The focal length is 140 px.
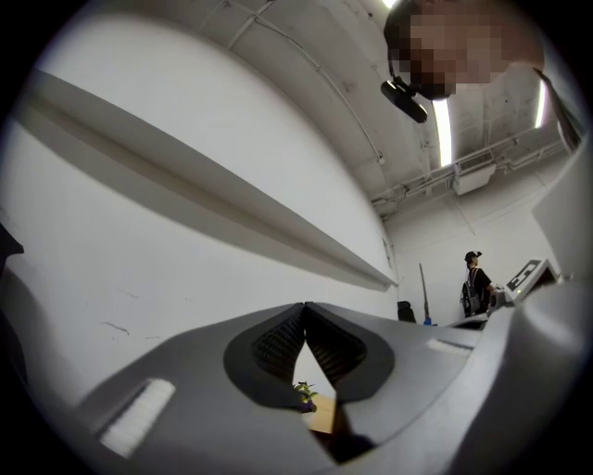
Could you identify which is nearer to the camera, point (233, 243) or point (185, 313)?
point (185, 313)

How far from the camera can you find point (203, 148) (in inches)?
13.01

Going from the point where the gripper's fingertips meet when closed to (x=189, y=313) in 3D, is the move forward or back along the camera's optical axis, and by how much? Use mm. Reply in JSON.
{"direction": "forward", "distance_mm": 209}

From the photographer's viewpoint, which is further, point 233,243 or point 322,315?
point 233,243

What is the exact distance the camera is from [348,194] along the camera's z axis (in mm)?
1359

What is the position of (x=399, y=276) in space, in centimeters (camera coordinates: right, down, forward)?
(204.9, 83.0, 239.0)

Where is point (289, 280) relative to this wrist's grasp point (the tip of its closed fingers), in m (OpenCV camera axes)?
(-0.048, 0.161, 0.538)

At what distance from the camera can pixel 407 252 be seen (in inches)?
97.15

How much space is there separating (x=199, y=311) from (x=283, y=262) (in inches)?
15.99

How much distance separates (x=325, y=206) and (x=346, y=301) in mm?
734

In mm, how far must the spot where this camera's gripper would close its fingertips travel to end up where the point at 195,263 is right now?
432

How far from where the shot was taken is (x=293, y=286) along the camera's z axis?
651 millimetres

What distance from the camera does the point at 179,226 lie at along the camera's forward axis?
37.2cm

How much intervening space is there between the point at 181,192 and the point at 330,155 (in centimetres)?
145.6

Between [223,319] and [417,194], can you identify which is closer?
[223,319]

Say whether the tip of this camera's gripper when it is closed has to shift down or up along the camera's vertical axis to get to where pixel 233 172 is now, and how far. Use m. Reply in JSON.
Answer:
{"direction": "up", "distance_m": 0.253}

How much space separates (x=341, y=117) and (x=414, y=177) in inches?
76.78

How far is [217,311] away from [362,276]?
136.8 cm

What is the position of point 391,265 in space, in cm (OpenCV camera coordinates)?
(165.8, 53.4, 218.2)

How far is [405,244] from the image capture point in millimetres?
2549

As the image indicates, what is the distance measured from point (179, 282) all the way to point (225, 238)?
0.217 metres

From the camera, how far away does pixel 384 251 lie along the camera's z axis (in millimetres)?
1976

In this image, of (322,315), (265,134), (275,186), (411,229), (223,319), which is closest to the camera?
(322,315)

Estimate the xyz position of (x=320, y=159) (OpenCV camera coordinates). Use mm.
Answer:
(185, -645, 1078)

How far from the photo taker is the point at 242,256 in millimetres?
512

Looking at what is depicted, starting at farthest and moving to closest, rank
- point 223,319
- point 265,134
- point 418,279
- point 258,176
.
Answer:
point 418,279 > point 265,134 > point 258,176 > point 223,319

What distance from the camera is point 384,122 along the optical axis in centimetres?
148.2
